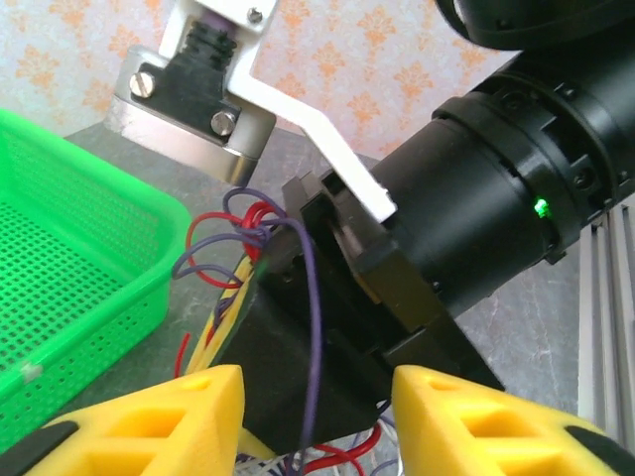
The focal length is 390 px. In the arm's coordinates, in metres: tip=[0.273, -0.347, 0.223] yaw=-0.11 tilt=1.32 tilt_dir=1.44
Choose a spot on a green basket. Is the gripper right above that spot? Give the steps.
Green basket: pixel (91, 237)
Going straight down, the gripper lands at: (311, 423)
Offset right in the image ~ -0.215 m
Offset up in the image ~ 0.250 m
Image right, in the arm's axes = (cos(yaw), sin(yaw)) = (cos(-0.11), sin(-0.11)) = (0.994, -0.110)
Image up, in the arm's axes = (-sin(yaw), cos(yaw)) = (0.110, 0.994)
Move = offset right * image right + offset up * image up = -0.215 * (0.994, -0.110) + 0.250 * (0.110, 0.994) = (-0.186, 0.272) m
Target = tip + move = (0.273, -0.347) + (-0.186, 0.272) = (0.087, -0.075) m
Distance to move = sqrt((-0.186)**2 + 0.272**2) = 0.330 m
Lined up (within 0.02 m)? 0.330 >= 0.02, so no
